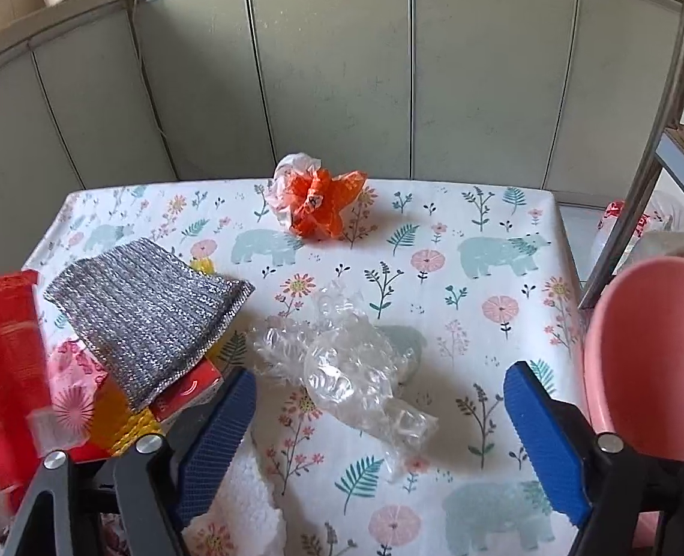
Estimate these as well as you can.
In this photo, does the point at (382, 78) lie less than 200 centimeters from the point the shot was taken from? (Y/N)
Y
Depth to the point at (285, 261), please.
Roughly 26.2 centimeters
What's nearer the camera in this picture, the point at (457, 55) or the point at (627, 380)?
The point at (627, 380)
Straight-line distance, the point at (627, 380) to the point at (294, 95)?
Roughly 94.5 centimeters
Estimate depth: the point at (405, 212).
Roughly 27.7 centimeters
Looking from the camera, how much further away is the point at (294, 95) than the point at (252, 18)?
Roughly 15.3 centimeters
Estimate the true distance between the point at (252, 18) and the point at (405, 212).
Roughly 80.1 centimeters
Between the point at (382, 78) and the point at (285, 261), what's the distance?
Roughly 74.9 centimeters
